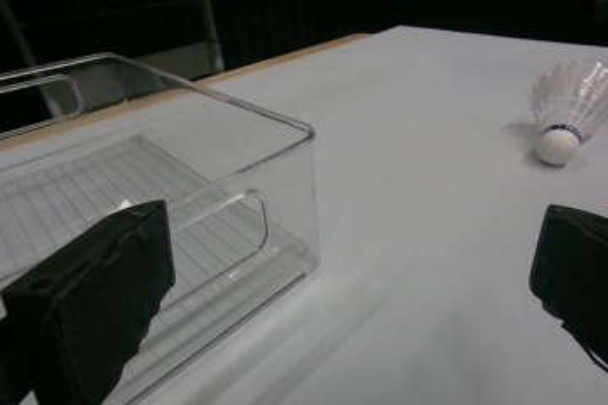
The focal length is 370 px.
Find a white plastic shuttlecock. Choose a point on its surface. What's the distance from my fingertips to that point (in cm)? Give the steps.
Where the fingertips would meet: pixel (348, 227), depth ≈ 11.4 cm
White plastic shuttlecock: pixel (576, 91), depth ≈ 27.2 cm
Forward = object depth - fingertip depth = 27.2 - 11.4 = 15.8 cm
Right of the fingertips ≈ 18.5 cm
Down from the fingertips ≈ -9.1 cm
Total distance = sqrt(forward^2 + right^2 + down^2) = sqrt(15.8^2 + 18.5^2 + (-9.1)^2) = 26.0 cm
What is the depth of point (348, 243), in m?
0.214
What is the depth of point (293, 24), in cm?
196.6
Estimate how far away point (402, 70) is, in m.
0.475
